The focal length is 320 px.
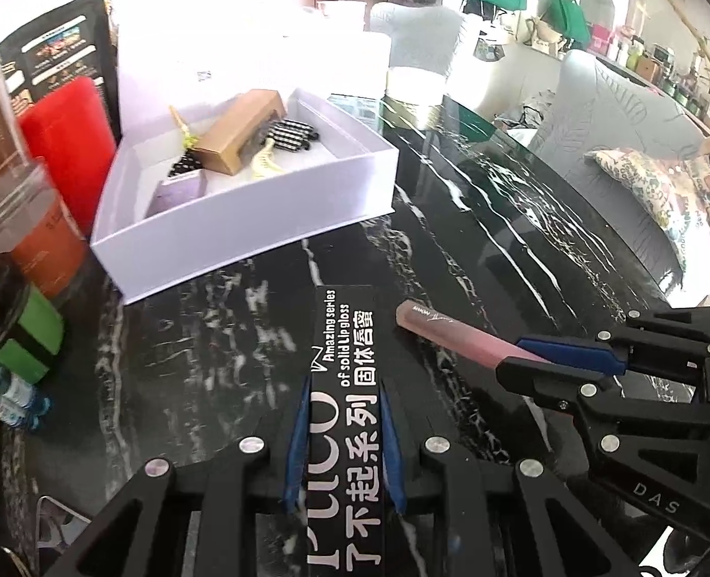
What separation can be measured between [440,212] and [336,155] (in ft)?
0.41

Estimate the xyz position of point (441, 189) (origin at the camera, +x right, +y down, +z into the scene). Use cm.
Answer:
(8.4, -9.6, 28.6)

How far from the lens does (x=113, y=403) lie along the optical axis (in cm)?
14.0

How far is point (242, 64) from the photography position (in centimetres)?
30.1

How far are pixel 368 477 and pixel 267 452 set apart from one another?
3.7cm

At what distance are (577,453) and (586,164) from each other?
0.52 meters

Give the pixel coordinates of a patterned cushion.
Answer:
(651, 187)

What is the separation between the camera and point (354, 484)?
0.09m

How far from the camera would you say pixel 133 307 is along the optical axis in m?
0.18

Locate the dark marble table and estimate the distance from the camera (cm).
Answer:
(239, 337), 17.7 cm

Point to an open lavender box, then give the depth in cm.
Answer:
[260, 212], 19.7 cm

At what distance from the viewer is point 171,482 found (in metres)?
0.06

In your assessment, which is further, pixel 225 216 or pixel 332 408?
pixel 225 216

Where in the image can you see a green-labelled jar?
[28,337]

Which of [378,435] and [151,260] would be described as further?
[151,260]

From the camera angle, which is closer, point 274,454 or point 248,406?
point 274,454

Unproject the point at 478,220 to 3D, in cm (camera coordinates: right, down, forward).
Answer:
(10.9, -6.0, 25.9)

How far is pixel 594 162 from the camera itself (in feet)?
1.32

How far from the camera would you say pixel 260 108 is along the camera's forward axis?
0.877ft

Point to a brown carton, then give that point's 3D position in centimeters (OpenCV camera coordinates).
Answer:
(239, 130), at (-10.8, -15.2, 25.9)

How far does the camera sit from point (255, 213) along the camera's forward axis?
0.20 m

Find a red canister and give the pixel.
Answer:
[69, 141]

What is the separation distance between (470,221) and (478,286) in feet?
0.24
